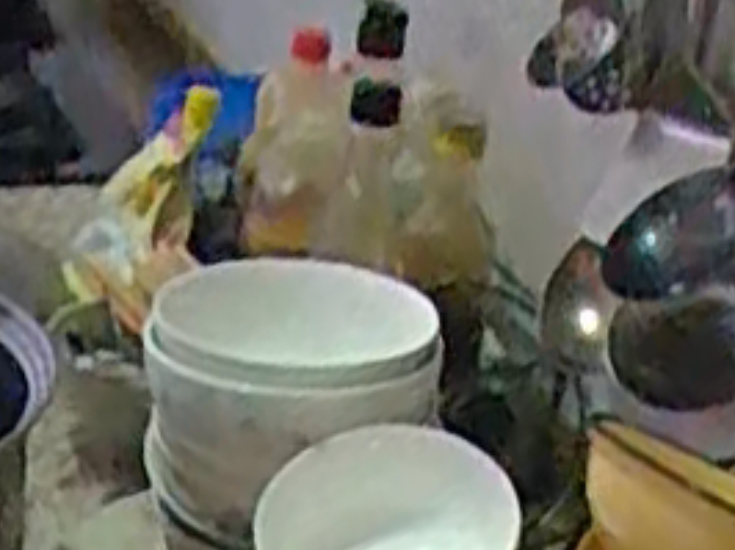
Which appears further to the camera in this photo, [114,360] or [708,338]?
[114,360]

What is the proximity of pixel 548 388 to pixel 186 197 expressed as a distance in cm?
35.2

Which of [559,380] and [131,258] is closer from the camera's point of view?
[559,380]

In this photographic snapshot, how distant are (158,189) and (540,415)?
0.360 metres

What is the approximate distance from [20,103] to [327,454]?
0.827 meters

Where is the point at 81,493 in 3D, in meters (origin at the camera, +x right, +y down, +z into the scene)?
(-0.182, 0.139, 1.058)

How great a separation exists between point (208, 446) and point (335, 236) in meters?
0.232

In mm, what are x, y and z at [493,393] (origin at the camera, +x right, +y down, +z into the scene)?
(78, 74, 1013)

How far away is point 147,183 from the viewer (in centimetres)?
121.9

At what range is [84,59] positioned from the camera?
1.404 metres

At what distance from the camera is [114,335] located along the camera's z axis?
101.3 cm

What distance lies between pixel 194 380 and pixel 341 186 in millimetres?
246

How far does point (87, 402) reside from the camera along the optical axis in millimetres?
1020

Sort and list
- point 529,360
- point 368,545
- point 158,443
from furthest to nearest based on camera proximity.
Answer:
point 529,360 > point 158,443 > point 368,545

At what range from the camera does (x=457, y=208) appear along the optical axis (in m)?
0.987

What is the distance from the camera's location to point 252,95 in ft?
3.837

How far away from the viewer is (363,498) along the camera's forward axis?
0.763 m

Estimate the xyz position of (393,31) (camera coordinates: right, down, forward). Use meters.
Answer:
(0.017, -0.156, 1.055)

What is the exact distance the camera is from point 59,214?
4.374ft

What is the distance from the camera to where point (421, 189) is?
3.254 ft

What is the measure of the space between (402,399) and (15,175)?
0.825 metres

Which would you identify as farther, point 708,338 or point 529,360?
point 529,360

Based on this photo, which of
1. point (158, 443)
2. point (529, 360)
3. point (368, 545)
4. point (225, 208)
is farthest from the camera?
point (225, 208)
